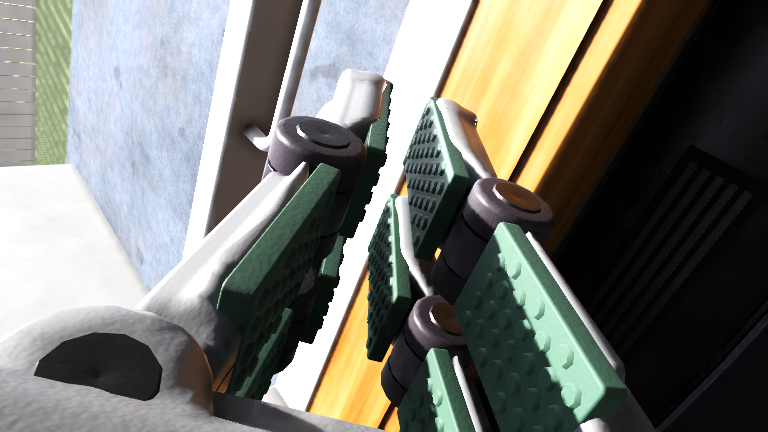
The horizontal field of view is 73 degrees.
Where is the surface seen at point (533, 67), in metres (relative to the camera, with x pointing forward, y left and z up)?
(0.320, -0.093, 0.092)

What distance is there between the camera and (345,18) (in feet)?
4.998

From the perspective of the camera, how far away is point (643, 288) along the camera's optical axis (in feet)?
1.375

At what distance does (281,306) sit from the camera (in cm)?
6.9

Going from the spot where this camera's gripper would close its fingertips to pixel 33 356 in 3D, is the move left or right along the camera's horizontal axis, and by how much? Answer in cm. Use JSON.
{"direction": "left", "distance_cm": 2.3}

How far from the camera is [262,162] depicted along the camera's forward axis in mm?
311

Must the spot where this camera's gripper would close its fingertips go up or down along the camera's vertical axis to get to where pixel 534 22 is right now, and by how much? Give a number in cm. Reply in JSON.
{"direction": "up", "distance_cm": 11.5}

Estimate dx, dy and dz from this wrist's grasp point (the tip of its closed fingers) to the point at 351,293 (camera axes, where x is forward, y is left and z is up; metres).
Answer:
(0.338, 0.028, -0.074)

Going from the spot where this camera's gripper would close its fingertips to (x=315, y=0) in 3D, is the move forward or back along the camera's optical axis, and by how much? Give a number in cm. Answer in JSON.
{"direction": "forward", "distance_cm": 10.6}

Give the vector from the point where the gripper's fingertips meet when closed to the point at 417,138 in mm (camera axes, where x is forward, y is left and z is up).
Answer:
(0, -10, 16)

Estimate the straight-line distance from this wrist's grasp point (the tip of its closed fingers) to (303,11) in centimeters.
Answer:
14.6

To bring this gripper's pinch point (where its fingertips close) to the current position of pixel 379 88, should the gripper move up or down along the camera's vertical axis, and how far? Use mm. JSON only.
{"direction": "up", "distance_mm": 26}

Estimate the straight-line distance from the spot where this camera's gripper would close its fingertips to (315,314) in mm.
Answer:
34

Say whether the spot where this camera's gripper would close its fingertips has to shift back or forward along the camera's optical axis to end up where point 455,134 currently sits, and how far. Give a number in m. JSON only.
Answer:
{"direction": "back", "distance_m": 0.019}

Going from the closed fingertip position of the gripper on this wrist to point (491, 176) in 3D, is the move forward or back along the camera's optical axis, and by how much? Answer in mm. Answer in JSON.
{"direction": "back", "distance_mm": 29}

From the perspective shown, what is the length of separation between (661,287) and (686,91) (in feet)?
0.497

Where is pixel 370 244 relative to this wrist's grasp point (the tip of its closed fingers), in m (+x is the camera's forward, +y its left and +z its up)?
(0.024, 0.003, -0.012)

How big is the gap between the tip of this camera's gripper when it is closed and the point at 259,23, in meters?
0.169

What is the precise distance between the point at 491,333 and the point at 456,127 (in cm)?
5.2

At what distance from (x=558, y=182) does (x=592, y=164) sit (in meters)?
0.041
